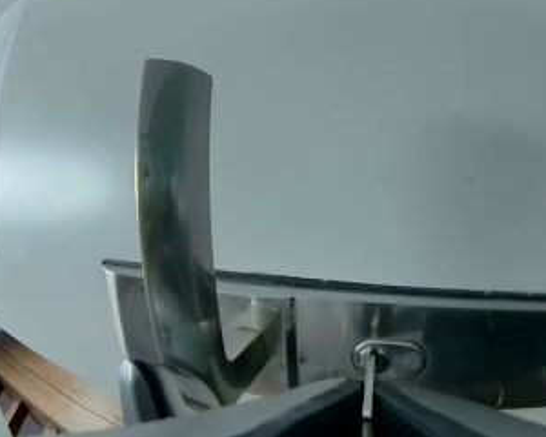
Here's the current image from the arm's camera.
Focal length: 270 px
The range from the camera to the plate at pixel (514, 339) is 9.3 cm.
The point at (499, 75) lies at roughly 10.2 cm from the camera.
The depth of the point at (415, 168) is 12.4 cm.
